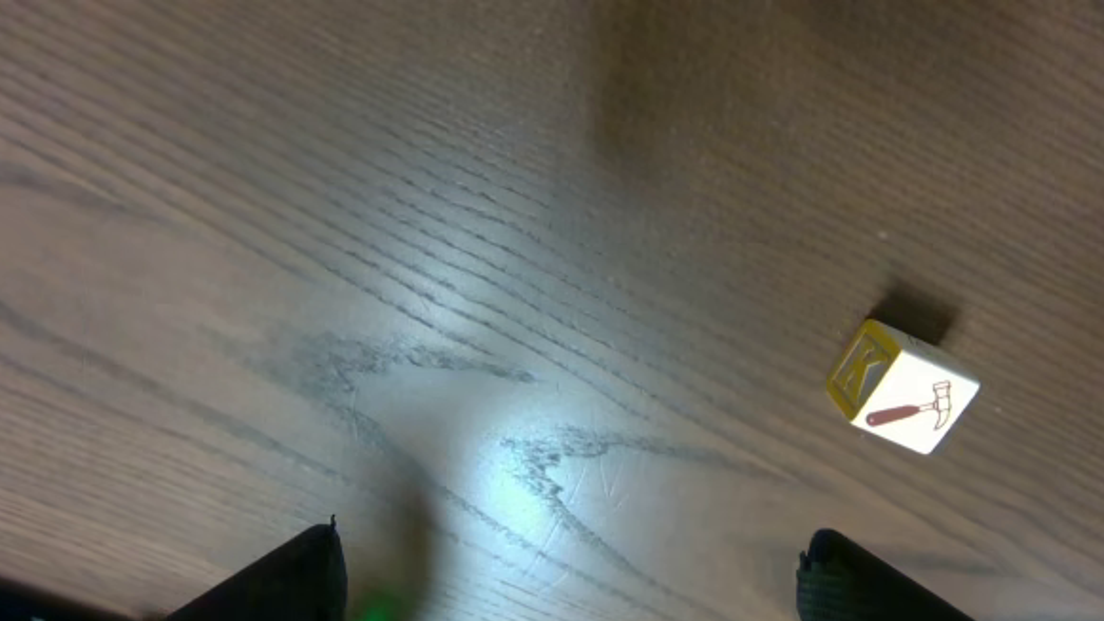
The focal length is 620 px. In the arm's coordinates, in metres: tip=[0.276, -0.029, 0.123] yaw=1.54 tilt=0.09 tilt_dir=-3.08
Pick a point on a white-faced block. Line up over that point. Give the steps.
White-faced block: pixel (899, 386)
Spot straight below the gripper: (575, 302)
Error right in the picture ~ 0.105 m
Error up in the picture ~ -0.017 m
Picture right, in the arm's axes = (cos(yaw), sin(yaw)) = (cos(1.54), sin(1.54)) = (0.031, 1.000)
Picture up, in the arm's axes = (-sin(yaw), cos(yaw)) = (-1.000, 0.031)
Move = error right * picture right + error up * picture up = 0.105 * (0.031, 1.000) + (-0.017) * (-1.000, 0.031) = (0.020, 0.104) m
Target = tip + move = (0.276, -0.029) + (0.020, 0.104) = (0.296, 0.075) m
Distance to move = sqrt(0.020**2 + 0.104**2) = 0.106 m
Lined up before moving (within 0.02 m)? 0.106 >= 0.02, so no
